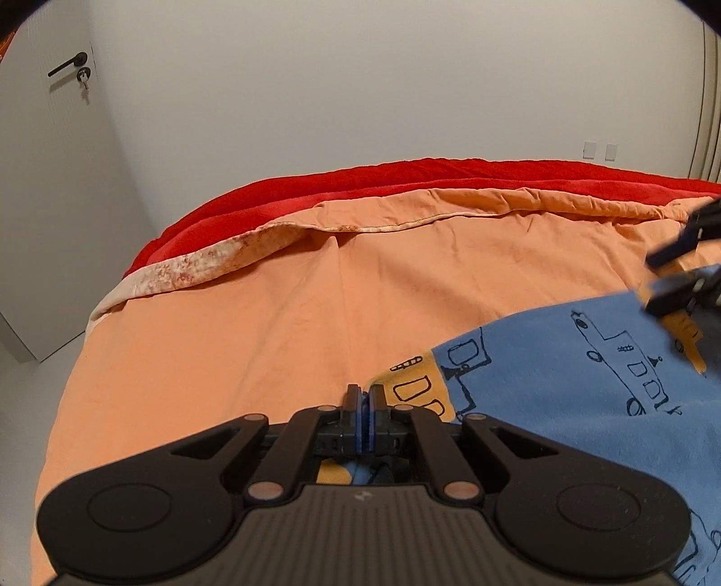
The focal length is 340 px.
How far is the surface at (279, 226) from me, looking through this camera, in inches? 9.9
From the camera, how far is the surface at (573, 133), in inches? 45.1
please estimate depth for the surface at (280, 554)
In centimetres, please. 4.2
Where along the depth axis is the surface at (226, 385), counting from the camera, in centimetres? 18.1
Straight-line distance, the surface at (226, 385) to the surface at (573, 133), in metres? 1.625
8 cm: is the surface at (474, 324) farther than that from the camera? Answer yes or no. Yes.
